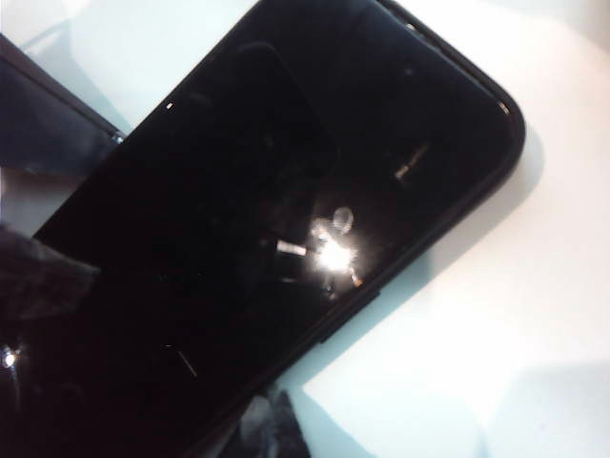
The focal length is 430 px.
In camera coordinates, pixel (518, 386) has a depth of 8.6 cm.
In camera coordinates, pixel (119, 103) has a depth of 14.8 cm.
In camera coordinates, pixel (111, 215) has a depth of 11.7 cm.
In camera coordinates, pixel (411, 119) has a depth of 9.4 cm.
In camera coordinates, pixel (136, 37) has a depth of 15.2 cm.
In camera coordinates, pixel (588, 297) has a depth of 8.4 cm.
